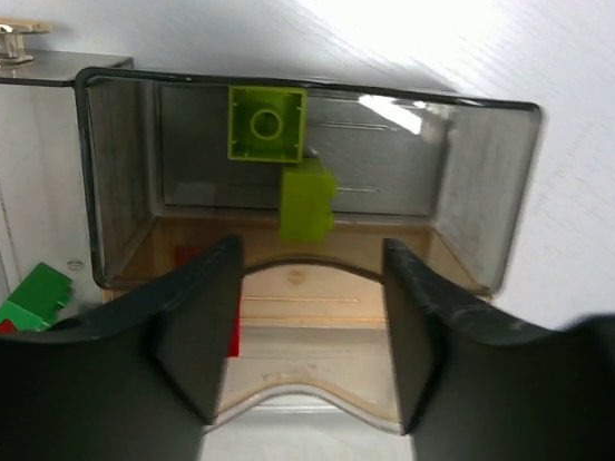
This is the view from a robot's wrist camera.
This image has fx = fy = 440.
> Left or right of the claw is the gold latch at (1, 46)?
Left.
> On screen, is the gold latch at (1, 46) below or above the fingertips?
Above.
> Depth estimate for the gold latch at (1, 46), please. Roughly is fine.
About 15 cm.
